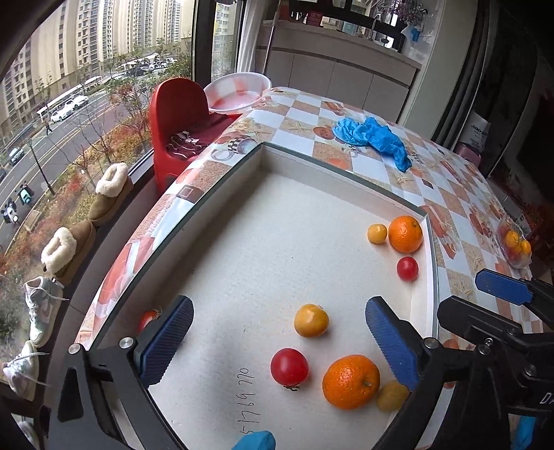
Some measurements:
> Which word wrongly describes where the red tomato at (289, 367) is relative to the duller yellow fruit at (391, 395), right or left? Format: JSON
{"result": "right"}
> Asked which side of the red tomato at (289, 367) the duller yellow fruit at (391, 395) is on, which answer would be a lie, right or left? Format: JSON
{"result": "left"}
